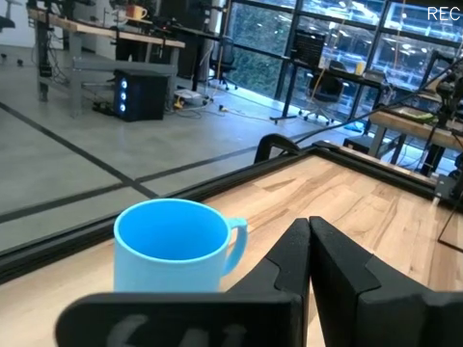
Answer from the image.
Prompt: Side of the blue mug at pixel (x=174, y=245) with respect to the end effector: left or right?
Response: Hmm, left.

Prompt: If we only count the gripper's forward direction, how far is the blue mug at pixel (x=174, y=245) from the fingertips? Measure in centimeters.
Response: About 15.2 cm.

